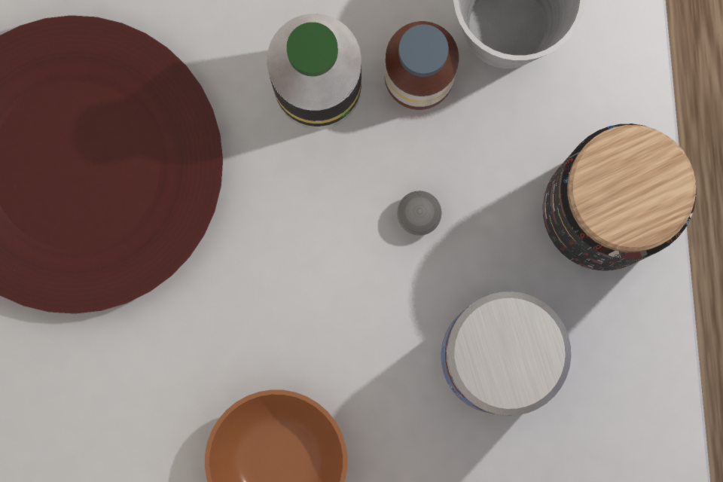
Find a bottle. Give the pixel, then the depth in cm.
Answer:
(420, 65), 121.3 cm

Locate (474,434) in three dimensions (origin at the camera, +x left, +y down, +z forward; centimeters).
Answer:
(-7.3, 12.6, 129.8)

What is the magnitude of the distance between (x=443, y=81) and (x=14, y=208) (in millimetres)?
295

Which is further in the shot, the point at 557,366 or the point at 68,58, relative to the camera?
the point at 68,58

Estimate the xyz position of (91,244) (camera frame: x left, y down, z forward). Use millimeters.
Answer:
(176, 2, 1304)

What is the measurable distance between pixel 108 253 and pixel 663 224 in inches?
14.46

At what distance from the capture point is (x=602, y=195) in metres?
1.163

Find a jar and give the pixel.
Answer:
[619,197]

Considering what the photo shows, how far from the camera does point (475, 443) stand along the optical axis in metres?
1.298

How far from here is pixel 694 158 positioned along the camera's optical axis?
2149 mm

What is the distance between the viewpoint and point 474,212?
1.309m

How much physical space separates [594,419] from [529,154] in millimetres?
178

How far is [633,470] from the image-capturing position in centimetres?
129.6

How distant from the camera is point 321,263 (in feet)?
4.286

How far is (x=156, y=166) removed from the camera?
1.307 m

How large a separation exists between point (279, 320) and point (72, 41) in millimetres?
227

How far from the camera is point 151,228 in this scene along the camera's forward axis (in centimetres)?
130.0

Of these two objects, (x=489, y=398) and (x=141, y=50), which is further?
(x=141, y=50)

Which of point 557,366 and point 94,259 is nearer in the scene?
point 557,366
